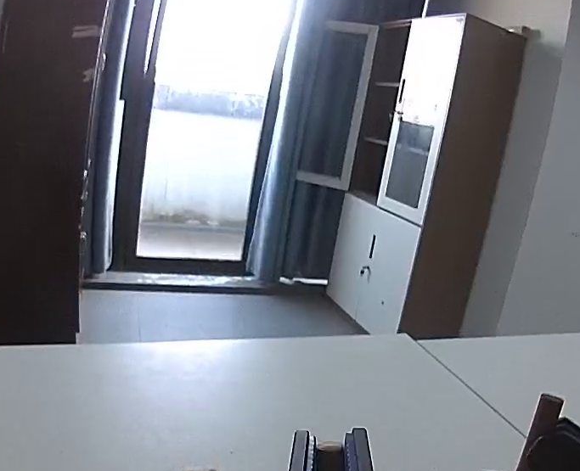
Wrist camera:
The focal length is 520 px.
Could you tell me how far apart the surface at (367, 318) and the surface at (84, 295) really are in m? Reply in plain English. 1.58 m
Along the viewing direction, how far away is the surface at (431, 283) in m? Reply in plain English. 2.43 m or so.
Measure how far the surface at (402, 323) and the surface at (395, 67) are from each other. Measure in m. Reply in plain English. About 1.36 m.
